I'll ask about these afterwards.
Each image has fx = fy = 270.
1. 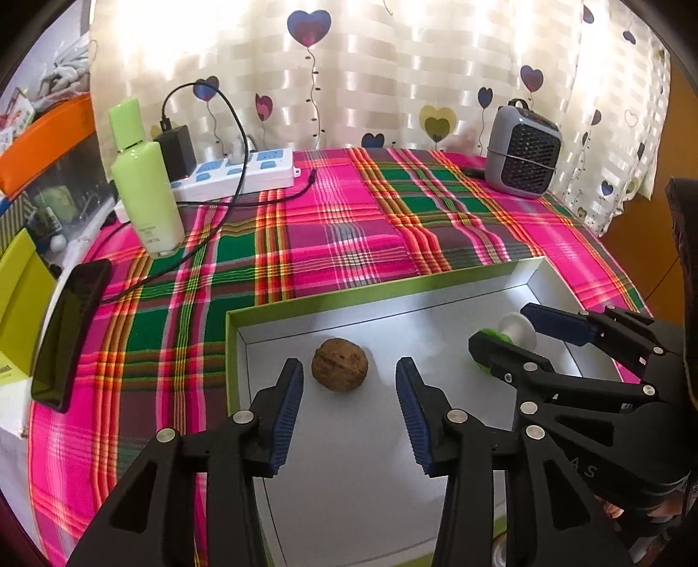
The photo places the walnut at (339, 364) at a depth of 13 centimeters.
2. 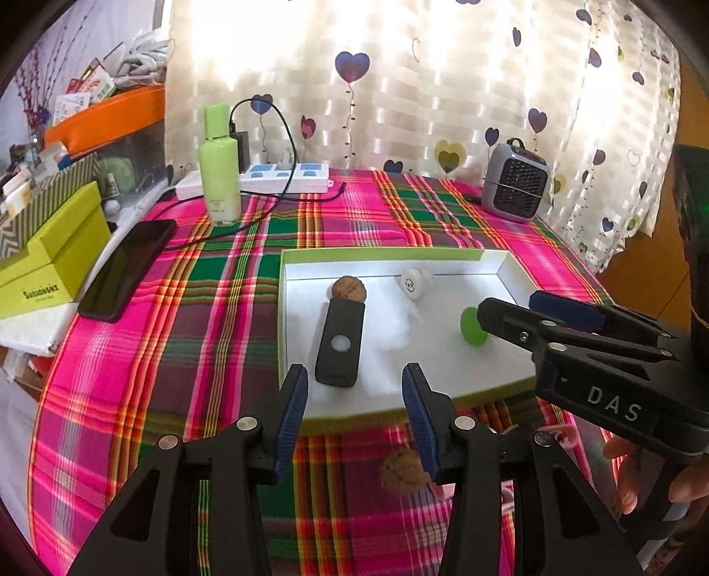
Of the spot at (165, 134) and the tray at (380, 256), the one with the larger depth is the spot at (165, 134).
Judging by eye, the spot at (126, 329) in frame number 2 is 18 centimeters from the camera.
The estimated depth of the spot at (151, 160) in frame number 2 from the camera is 36 centimeters.
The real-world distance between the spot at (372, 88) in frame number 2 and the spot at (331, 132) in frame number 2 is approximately 12 centimeters.
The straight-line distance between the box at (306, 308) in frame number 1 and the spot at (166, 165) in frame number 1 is 27 centimeters.
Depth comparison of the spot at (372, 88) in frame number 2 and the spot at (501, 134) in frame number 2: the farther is the spot at (501, 134) in frame number 2.
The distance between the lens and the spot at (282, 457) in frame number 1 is 7 centimeters.
